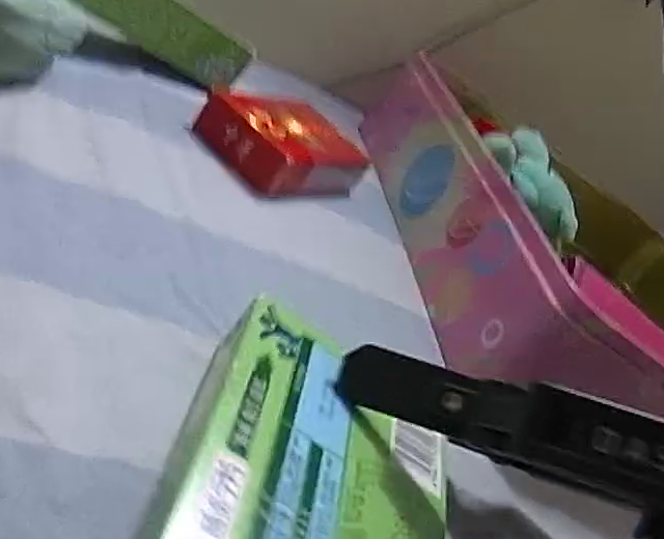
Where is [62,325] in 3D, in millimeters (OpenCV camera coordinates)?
(-75, 14, 204)

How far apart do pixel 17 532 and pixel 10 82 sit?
0.20 metres

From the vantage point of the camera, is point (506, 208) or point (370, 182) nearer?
point (506, 208)

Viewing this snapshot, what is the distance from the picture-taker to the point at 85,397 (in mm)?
190

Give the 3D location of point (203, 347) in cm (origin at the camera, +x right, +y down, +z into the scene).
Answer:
(-4.0, 2.4, 23.6)

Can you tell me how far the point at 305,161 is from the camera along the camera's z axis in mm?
348

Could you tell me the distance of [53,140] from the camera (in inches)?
10.69

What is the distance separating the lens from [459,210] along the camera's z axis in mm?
376

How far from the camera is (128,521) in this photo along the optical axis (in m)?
0.17

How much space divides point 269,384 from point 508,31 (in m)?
0.43

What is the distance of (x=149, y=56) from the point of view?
15.12 inches

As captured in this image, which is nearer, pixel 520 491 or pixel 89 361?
pixel 89 361

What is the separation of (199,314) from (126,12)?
0.546 feet

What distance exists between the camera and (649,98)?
24.51 inches

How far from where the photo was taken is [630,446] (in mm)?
179

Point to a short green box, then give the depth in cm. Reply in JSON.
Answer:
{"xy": [297, 505], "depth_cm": 15.9}

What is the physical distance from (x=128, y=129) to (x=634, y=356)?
0.23 meters

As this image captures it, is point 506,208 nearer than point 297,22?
Yes
